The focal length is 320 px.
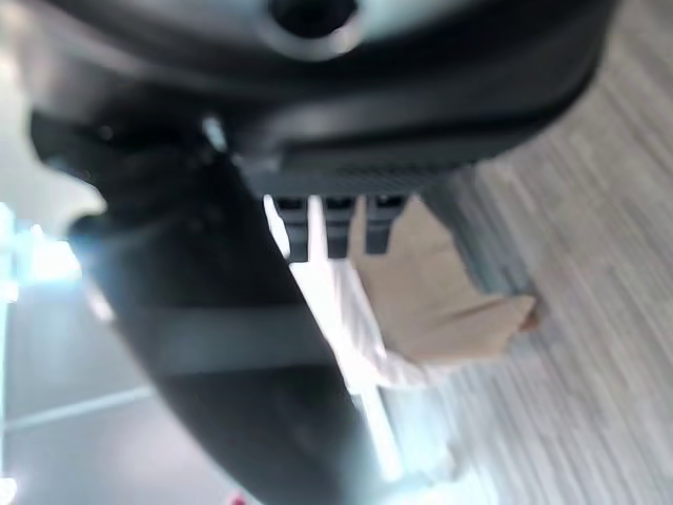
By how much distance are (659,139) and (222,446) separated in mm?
977

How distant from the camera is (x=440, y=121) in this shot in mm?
55

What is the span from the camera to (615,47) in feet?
2.30

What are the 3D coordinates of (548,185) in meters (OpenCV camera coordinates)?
(0.636, -0.232, 0.948)

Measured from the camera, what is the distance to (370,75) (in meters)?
0.05

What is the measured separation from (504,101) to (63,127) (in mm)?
73

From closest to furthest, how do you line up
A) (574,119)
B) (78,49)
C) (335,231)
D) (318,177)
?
1. (78,49)
2. (318,177)
3. (335,231)
4. (574,119)

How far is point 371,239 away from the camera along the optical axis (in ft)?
0.62

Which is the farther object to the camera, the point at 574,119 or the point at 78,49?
the point at 574,119

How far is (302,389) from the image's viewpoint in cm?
6.2

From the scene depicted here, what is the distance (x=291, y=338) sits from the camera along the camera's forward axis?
0.199ft

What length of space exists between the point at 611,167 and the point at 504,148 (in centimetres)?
97.6

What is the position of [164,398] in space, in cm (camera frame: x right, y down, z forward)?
(-2.9, 2.3, 5.4)

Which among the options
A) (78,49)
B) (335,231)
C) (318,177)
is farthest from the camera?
(335,231)

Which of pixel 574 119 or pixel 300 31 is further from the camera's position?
pixel 574 119

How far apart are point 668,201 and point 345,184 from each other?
0.94 meters

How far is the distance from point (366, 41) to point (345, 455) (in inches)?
2.99

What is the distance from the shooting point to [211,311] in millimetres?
55

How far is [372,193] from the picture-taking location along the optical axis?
0.09 m

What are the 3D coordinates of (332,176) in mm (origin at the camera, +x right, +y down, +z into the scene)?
(-1, -19, 69)

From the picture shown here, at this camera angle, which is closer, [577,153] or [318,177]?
[318,177]

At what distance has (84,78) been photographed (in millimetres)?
45

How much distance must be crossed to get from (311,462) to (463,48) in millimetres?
77
